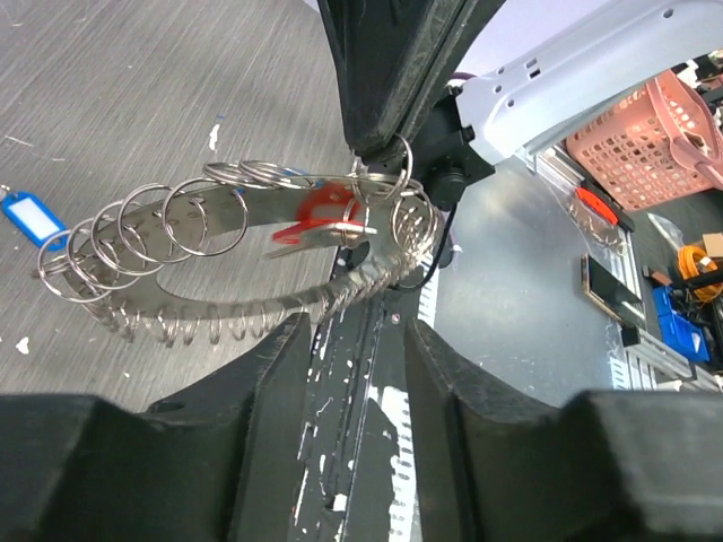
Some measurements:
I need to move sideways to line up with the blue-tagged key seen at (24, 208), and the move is 23.3 cm to the left.
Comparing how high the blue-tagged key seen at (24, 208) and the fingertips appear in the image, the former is higher.
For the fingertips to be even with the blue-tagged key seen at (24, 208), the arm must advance 14.5 cm.
